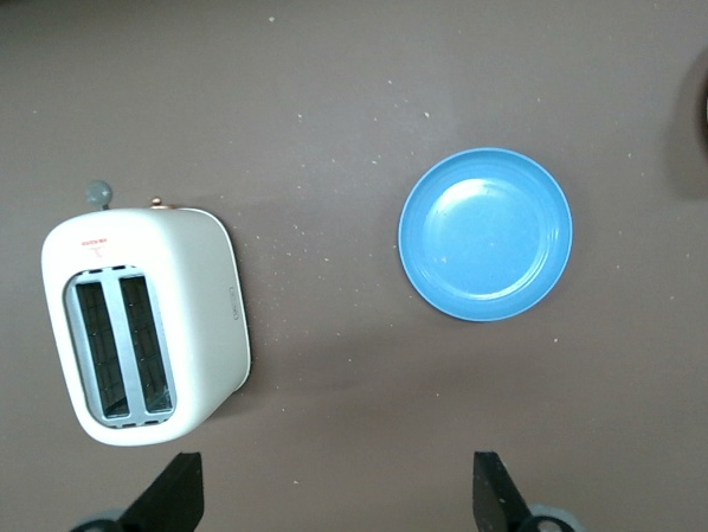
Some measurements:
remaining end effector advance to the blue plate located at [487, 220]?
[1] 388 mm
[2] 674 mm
1
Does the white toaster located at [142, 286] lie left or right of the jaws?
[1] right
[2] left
2
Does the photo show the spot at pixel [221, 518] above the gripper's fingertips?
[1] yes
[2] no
2
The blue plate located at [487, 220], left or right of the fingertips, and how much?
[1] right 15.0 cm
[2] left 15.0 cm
1
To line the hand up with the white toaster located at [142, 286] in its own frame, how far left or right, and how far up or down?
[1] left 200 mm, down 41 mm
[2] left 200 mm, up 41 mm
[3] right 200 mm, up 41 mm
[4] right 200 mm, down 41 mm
2
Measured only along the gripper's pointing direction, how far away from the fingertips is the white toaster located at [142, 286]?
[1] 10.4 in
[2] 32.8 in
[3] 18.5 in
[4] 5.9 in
1
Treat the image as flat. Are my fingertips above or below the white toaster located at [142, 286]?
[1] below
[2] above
1
